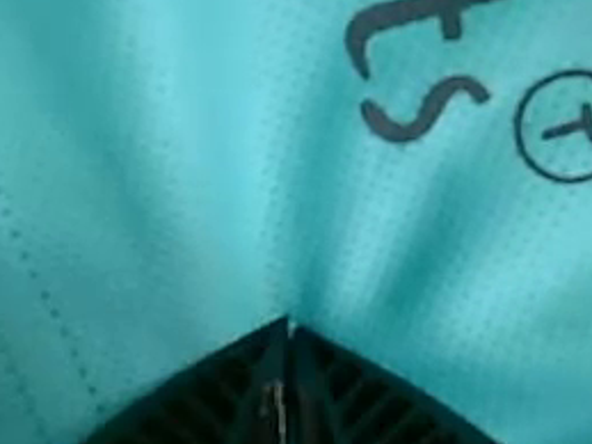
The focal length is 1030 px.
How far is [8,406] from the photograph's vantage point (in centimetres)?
12.8

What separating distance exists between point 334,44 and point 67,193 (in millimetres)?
35

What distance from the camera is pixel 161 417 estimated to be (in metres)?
0.111

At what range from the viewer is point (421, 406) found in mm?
112

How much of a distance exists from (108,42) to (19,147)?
16 mm

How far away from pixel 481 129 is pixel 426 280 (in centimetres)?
1.9

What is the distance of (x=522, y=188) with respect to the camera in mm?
122

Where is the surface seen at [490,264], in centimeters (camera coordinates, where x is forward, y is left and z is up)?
(12.4, -2.4, -0.5)

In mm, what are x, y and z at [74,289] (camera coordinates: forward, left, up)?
(123, 26, -8)

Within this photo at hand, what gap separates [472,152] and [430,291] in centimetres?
1.8

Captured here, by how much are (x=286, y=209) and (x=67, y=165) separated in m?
0.026

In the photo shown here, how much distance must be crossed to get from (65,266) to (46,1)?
0.030 meters

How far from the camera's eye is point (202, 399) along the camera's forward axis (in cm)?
11.6

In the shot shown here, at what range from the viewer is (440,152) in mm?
121

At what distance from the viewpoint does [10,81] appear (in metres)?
0.118

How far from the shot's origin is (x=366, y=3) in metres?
0.117

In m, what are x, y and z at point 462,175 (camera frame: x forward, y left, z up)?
(0.122, -0.020, 0.006)

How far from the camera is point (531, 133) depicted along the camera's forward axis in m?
0.121
